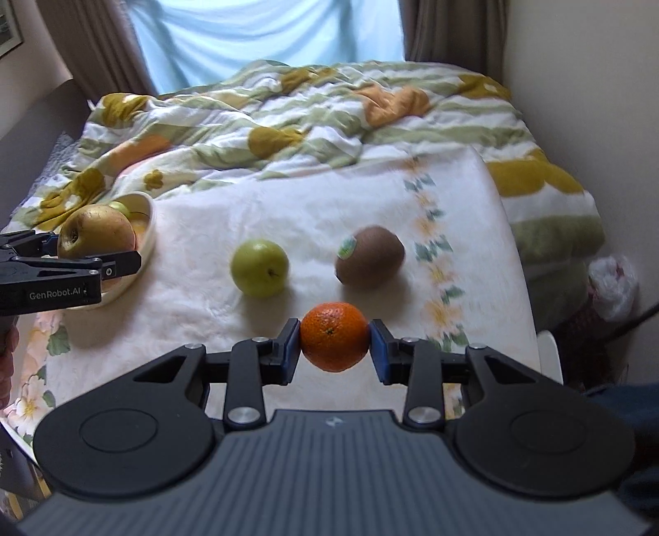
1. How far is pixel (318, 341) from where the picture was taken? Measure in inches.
I'd estimate 4.9 in.
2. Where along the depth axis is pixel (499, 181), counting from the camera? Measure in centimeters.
The camera is 46.9 cm from pixel (499, 181).
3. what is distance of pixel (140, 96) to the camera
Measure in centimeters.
Maybe 87.3 cm.
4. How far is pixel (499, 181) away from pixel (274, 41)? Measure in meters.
1.264 m or so.
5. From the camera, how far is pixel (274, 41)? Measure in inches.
That's 46.6 in.
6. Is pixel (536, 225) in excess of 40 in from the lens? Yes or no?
No
